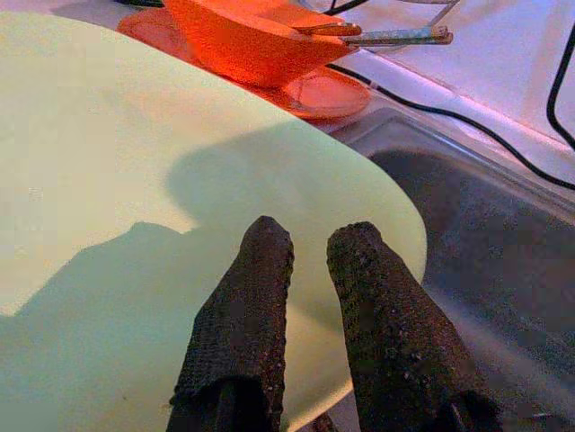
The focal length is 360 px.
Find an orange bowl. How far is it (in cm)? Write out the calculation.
Location: (246, 40)
Edge pixels: (188, 43), (344, 43)
Size in pixels = 344 − 188 = 156 px
Physical size ≈ 11.7 cm
Distance from the camera = focal length × physical size / size in pixels = 360 × 11.7 / 156 = 27.0 cm
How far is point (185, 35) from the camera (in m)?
0.26
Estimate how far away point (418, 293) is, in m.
0.07
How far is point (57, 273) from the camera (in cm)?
10.3
